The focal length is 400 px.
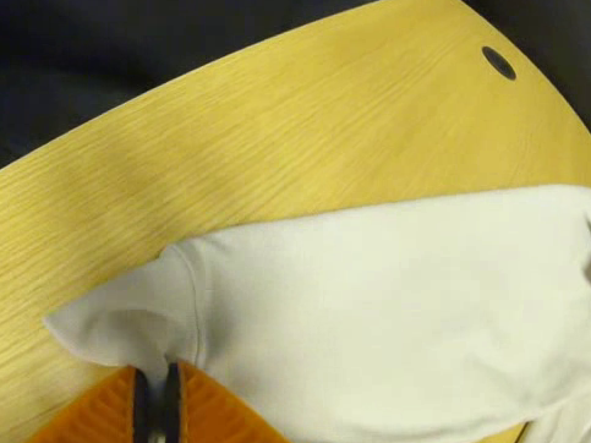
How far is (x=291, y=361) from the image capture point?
162 millimetres

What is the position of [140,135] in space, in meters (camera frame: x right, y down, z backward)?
(-0.074, -0.048, -0.174)

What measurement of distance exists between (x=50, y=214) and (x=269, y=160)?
0.365 ft

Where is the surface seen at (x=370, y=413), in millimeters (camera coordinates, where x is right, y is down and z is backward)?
(43, 101, -166)

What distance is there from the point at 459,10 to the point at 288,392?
1.874 feet

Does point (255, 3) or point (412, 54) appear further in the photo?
point (255, 3)

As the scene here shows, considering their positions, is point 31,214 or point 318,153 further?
point 318,153

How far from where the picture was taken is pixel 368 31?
0.307m

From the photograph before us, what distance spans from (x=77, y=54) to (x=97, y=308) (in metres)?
0.711

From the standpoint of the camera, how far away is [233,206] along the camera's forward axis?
0.589ft

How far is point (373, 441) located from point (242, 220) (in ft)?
0.455

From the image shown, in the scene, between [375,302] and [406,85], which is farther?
[406,85]

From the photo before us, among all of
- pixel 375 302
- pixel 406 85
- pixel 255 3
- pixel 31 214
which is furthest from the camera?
pixel 255 3

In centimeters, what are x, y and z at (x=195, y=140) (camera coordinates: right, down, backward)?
(-4.9, -4.6, -18.6)

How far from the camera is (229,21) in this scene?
0.656 m

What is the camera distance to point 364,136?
237mm

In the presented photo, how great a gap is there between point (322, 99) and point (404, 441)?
224 millimetres

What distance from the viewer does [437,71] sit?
322 millimetres

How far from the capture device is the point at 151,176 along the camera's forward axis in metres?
0.168

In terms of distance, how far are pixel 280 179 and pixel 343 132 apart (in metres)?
0.061

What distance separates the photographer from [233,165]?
0.189 meters

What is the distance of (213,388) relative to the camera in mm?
122

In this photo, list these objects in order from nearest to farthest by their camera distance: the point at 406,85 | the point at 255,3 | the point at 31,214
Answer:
the point at 31,214, the point at 406,85, the point at 255,3
